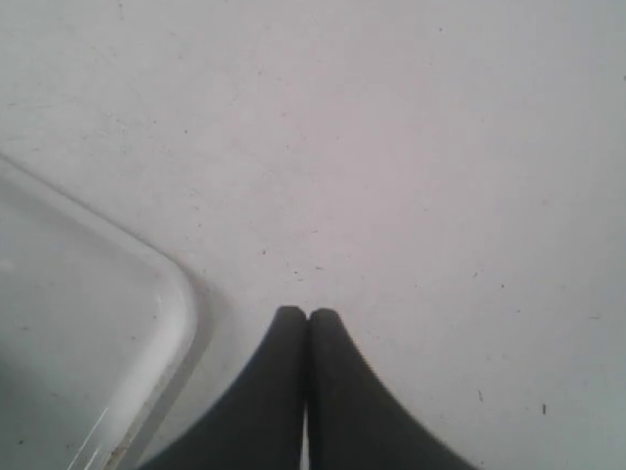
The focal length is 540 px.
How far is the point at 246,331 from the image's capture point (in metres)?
0.27

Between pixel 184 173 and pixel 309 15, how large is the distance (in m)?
0.10

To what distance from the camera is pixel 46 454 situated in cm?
25.7

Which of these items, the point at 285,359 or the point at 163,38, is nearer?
the point at 285,359

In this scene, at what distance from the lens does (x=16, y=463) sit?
256mm

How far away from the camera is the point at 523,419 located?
0.28 meters

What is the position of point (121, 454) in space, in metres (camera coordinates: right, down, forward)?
(-0.088, 0.101, 0.256)

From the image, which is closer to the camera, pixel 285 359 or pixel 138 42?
pixel 285 359

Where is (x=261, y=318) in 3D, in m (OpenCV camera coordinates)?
(-0.026, 0.041, 0.269)

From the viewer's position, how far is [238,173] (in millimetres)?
269

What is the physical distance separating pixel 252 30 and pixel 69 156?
0.11 metres

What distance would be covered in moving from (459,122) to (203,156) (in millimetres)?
133

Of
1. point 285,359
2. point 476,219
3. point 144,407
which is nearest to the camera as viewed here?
point 285,359

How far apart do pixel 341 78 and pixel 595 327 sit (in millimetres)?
184

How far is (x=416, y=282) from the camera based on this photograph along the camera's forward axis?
27.6 cm

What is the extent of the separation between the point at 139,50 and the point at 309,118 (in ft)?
0.30

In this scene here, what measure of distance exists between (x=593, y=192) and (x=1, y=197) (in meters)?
0.30

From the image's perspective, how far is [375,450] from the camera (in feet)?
0.23

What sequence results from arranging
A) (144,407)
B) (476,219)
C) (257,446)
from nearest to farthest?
(257,446) → (144,407) → (476,219)

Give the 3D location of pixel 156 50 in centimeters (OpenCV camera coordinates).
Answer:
(-7.8, -9.2, 26.6)

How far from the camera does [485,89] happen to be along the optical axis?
281 mm

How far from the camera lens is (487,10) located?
0.926 ft
